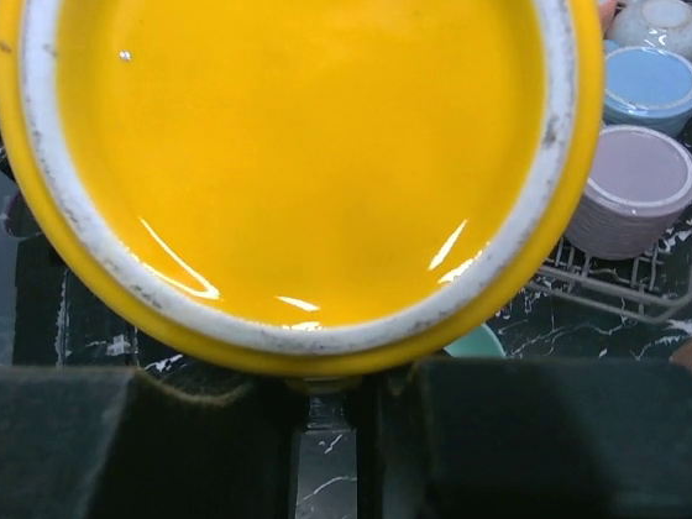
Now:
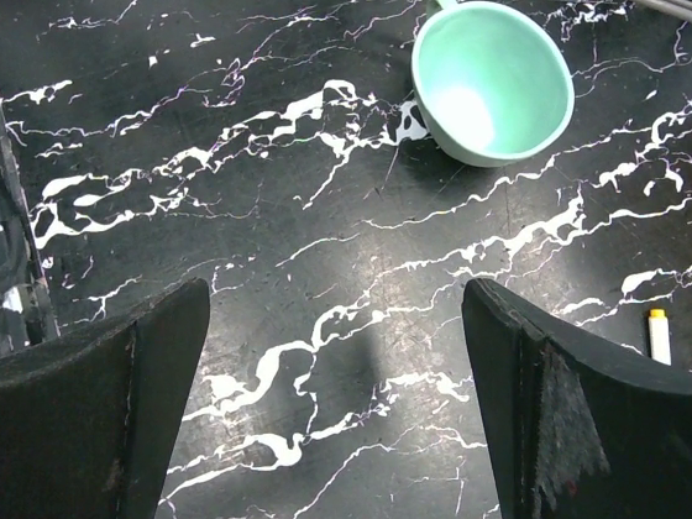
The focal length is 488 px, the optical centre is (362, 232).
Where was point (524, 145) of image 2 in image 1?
hidden
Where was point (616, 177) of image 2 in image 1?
hidden
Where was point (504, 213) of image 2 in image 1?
hidden
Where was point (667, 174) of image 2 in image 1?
hidden
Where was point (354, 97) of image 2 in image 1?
hidden
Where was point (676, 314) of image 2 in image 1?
out of view
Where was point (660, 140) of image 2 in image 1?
hidden
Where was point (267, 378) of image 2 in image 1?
out of view
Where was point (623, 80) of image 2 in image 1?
[577, 342]
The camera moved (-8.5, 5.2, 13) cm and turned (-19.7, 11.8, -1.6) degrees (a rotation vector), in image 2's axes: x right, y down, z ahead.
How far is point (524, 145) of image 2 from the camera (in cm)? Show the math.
Same point in image 1: hidden, so can't triangulate
Depth ≈ 27.5 cm
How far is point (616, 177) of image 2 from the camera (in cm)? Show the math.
Same point in image 1: hidden, so can't triangulate
Depth ≈ 32.1 cm
